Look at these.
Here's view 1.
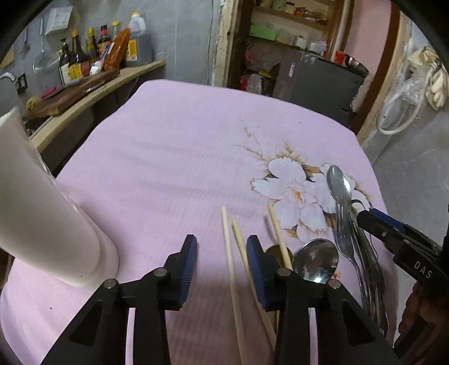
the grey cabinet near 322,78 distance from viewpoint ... 68.8cm
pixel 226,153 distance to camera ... 19.7cm
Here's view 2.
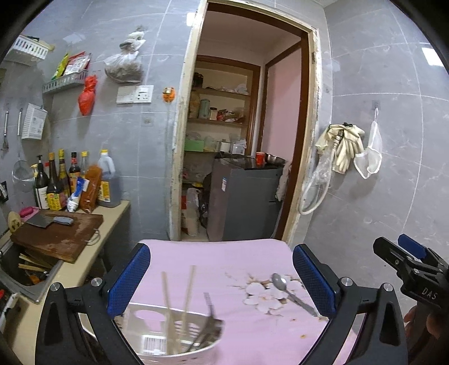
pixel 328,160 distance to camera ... 73.5cm
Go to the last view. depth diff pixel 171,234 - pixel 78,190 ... 31.1cm
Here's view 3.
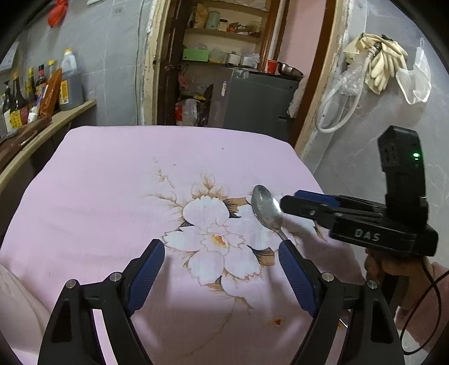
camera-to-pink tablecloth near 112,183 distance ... 18.5cm
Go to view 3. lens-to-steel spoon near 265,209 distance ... 18.7cm
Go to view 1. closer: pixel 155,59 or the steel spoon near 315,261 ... the steel spoon near 315,261
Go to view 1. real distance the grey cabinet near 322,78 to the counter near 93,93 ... 107.2cm
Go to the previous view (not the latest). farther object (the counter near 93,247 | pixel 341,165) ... pixel 341,165
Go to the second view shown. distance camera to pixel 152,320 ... 25.3cm
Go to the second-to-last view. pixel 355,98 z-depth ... 59.2cm
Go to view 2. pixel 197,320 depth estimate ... 18.0cm
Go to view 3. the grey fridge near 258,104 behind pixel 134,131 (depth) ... 65.2cm
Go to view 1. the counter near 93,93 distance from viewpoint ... 30.1cm
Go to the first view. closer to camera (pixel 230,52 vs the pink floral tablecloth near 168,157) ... the pink floral tablecloth near 168,157
